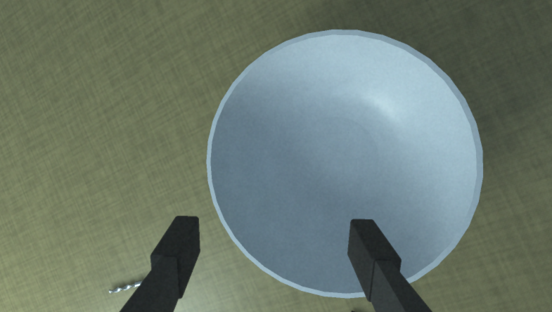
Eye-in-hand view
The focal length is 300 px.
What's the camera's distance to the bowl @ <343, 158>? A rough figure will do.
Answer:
224 millimeters
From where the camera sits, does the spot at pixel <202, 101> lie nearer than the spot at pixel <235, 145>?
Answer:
no
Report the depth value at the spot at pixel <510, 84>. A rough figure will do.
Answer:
197 millimeters
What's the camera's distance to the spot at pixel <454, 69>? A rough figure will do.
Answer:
204 millimeters
